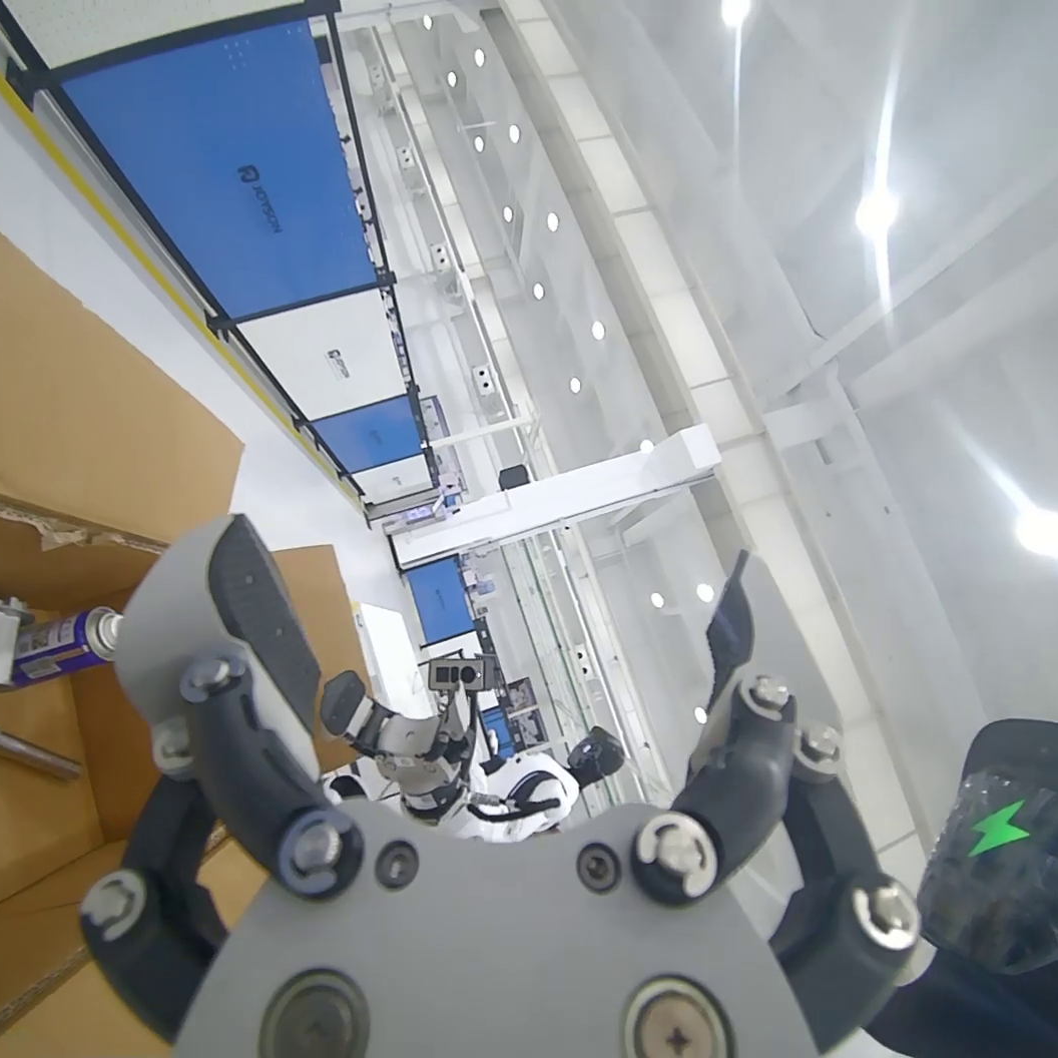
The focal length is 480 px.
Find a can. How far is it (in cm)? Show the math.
Pixel: (58, 648)
Endpoints: (58, 620), (73, 671)
Size in pixels = √((73 - 58)² + (671 - 620)²) = 53 px
Real size ≈ 4.0 cm
Depth = focal length · real size / size in pixels = 480 · 4.0 / 53 = 36.2 cm
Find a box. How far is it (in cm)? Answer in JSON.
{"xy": [27, 457], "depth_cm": 24.7}
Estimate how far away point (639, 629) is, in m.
7.283
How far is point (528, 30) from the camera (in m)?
5.770
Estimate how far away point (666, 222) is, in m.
5.310
